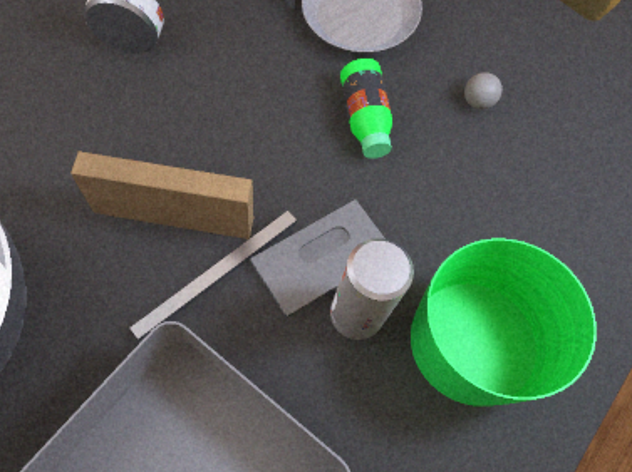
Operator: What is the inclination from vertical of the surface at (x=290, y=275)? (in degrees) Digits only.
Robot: 90
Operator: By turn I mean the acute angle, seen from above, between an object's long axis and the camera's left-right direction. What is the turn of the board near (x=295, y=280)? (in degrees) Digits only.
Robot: 33
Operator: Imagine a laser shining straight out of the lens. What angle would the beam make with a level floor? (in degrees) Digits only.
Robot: 66
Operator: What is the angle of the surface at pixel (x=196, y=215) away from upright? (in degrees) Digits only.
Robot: 0
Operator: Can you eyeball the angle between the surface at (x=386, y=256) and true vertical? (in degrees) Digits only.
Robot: 90
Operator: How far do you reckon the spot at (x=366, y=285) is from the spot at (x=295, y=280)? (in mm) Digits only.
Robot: 143
